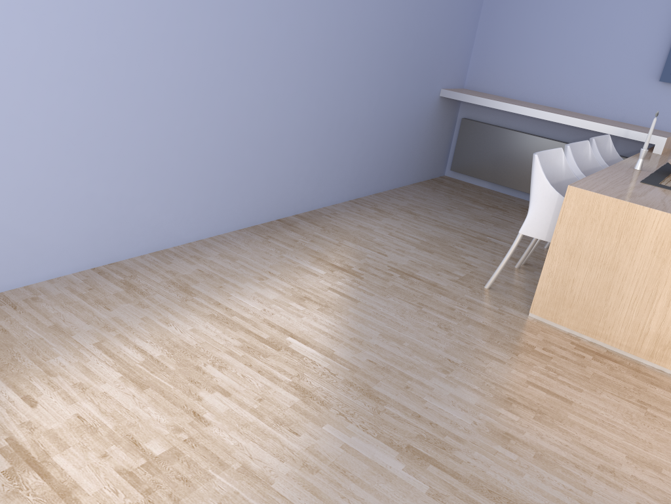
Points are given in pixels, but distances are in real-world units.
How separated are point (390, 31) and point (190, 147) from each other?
6.24ft

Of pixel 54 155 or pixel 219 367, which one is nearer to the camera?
pixel 219 367

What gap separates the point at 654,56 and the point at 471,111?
5.06 ft

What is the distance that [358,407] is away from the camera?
2139 millimetres

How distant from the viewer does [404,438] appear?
202 centimetres

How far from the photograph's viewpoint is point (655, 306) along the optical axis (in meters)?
2.68

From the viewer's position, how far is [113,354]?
2.22 metres

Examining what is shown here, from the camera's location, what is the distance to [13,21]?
7.19 ft

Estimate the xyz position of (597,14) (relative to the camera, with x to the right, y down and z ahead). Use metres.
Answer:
(2.09, -1.89, 4.63)

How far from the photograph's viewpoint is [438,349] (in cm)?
261

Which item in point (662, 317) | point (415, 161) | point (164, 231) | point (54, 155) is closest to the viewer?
point (54, 155)

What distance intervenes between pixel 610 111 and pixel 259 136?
9.86 feet

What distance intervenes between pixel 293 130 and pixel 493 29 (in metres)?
2.51

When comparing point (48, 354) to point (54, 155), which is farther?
point (54, 155)

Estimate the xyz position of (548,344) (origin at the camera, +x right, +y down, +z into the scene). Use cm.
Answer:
(102, 45, 280)

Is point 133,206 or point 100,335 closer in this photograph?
point 100,335

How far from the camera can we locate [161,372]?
7.08ft

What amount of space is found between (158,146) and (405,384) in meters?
1.68

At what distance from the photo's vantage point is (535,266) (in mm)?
3768

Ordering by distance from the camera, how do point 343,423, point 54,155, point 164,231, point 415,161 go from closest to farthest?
point 343,423 < point 54,155 < point 164,231 < point 415,161

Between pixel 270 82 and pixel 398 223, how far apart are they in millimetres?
1381

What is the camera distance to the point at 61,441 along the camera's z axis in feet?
5.81

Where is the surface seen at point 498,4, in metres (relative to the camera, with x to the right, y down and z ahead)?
(1.43, -2.15, 5.07)
